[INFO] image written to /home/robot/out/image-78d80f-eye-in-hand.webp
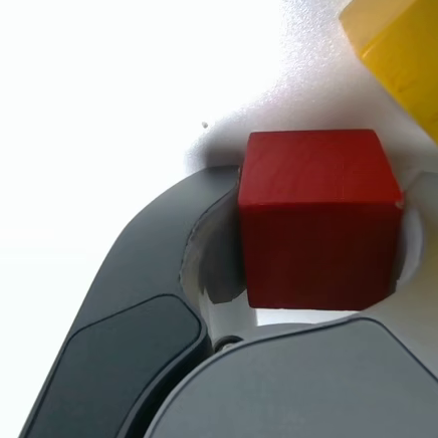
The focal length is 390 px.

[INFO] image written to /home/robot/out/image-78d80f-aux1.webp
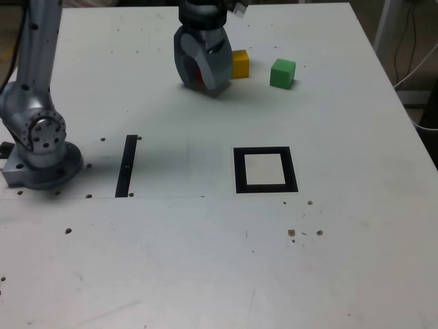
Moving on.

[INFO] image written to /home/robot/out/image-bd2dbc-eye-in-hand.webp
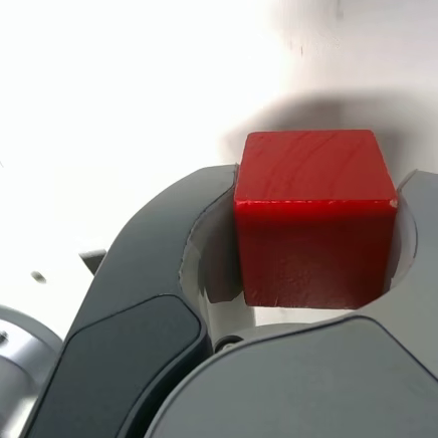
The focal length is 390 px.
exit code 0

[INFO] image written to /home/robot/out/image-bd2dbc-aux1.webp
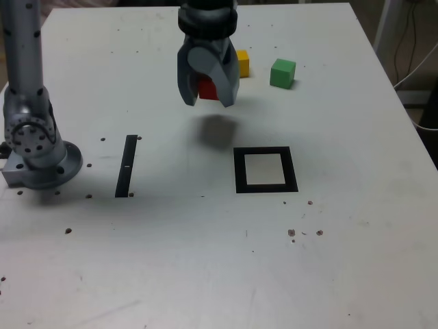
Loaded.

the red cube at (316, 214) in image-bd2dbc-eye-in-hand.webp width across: 3.9 centimeters
